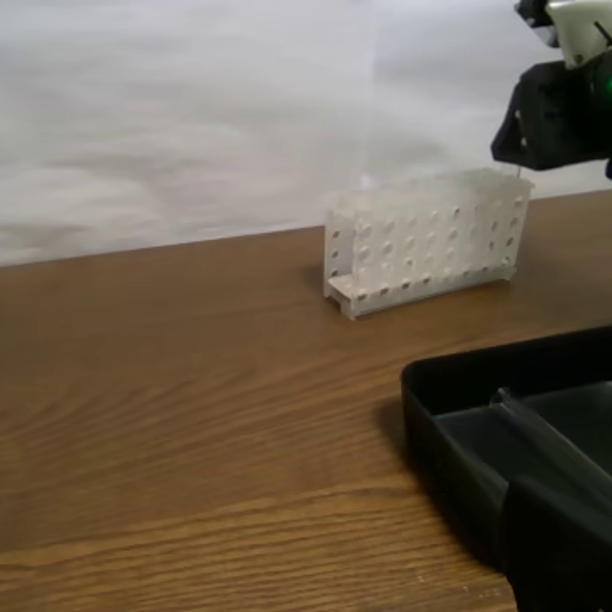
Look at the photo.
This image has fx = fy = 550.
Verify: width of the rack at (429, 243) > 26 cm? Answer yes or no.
No
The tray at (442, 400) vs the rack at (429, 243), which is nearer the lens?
The tray
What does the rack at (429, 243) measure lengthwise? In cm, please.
18.1 cm
